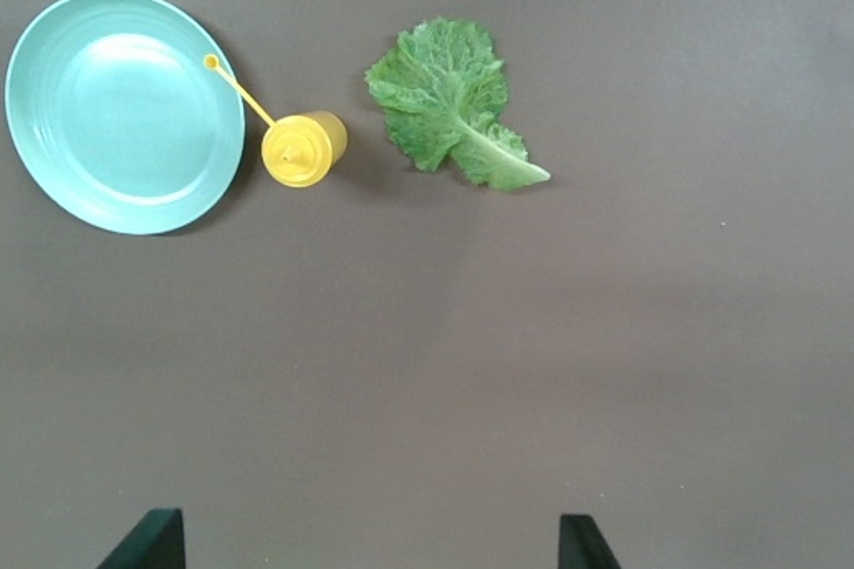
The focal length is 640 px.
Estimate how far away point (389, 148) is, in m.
0.571
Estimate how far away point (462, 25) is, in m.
0.536
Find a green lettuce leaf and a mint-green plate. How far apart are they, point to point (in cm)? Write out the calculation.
Green lettuce leaf: pixel (439, 85), depth ≈ 53.5 cm
Mint-green plate: pixel (126, 131), depth ≈ 55.6 cm
Gap in the image plane ≈ 27.4 cm
Depth gap = 55.6 - 53.5 = 2.1 cm
Total distance = √(gap in the image plane² + depth gap²) = √(27.4² + 2.1²) = 27.5 cm
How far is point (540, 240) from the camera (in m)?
0.596
